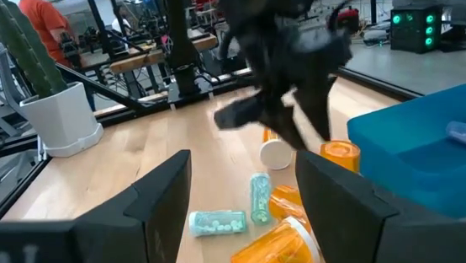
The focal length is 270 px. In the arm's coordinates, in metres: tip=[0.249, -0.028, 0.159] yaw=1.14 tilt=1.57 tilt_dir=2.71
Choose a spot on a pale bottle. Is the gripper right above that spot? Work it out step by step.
Pale bottle: at (463, 134)
Where the gripper would land: below the image
Offset right in the image ≈ 0.262 m
Offset up in the image ≈ 0.215 m
Image right, in the arm's axes = (cos(yaw), sin(yaw)) = (cos(1.14), sin(1.14)) = (0.418, 0.909)
Image up, in the arm's axes = (-sin(yaw), cos(yaw)) = (-0.909, 0.418)
Move = offset right × image right + offset up × image up = 0.262 × (0.418, 0.909) + 0.215 × (-0.909, 0.418) = (-0.086, 0.328) m
New position = tip + move = (0.249, -0.028) + (-0.086, 0.328) = (0.163, 0.300) m
Distance to move = √((-0.086)² + 0.328²) = 0.339 m
Lined up (within 0.02 m)? 0.339 ≥ 0.02, so no
